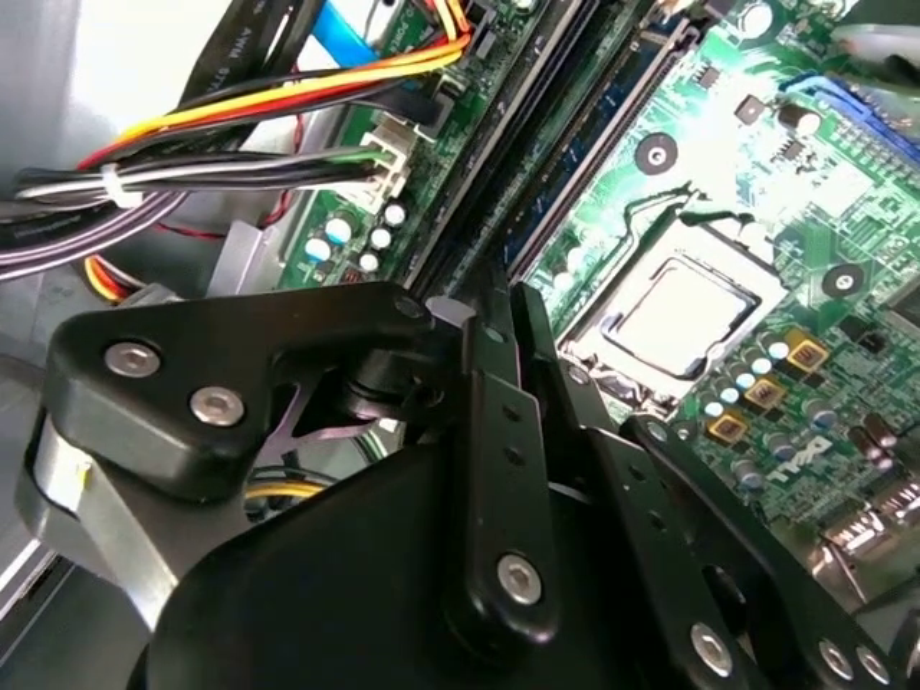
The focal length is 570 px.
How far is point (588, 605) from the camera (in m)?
0.073
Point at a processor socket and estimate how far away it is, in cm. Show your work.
Location: (692, 293)
Endpoints: (610, 370), (736, 244)
Size in pixels = sqrt((736 - 610)^2 + (370 - 244)^2) = 178 px
Real size ≈ 5.6 cm
Distance from the camera = focal length * real size / size in pixels = 570 * 5.6 / 178 = 17.9 cm
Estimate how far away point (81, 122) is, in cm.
18.7
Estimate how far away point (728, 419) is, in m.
0.200
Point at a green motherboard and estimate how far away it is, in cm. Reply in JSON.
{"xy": [733, 140], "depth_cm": 15.8}
